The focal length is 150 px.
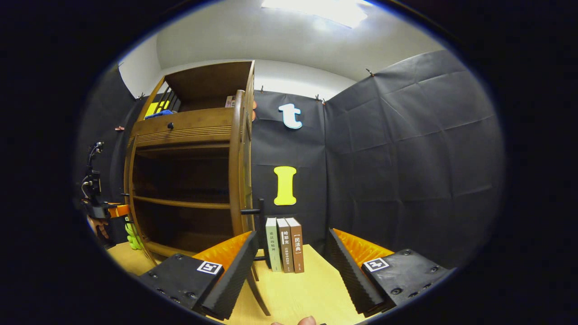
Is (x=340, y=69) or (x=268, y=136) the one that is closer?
(x=268, y=136)

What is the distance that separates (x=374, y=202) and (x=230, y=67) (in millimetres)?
1211

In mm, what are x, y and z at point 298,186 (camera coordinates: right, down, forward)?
(64, 178, 1100)

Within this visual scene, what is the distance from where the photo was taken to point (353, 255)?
0.081 m

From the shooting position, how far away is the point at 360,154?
88.6cm

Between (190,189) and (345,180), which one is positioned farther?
(345,180)

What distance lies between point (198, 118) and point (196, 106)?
0.534 metres

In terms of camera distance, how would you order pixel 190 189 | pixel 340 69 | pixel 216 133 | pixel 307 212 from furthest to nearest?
1. pixel 340 69
2. pixel 307 212
3. pixel 190 189
4. pixel 216 133

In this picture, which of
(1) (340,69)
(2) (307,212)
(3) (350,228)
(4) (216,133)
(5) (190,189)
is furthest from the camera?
(1) (340,69)

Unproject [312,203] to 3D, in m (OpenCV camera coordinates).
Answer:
(0.181, 0.344, 1.107)

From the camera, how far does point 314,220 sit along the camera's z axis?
109.1 cm

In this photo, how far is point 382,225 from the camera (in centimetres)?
64.9

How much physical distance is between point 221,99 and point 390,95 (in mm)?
1108

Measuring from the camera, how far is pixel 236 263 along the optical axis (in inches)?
2.96

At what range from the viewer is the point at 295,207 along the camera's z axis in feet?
3.517

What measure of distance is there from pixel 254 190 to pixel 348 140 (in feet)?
2.643

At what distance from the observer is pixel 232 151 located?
0.164m

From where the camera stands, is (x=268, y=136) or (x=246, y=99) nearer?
(x=246, y=99)

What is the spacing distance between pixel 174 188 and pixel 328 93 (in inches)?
81.11

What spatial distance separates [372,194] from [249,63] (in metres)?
1.104

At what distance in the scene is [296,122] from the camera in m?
1.177

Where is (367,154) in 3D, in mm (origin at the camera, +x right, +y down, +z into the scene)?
(496, -81, 826)

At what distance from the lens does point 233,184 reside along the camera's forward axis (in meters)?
0.156
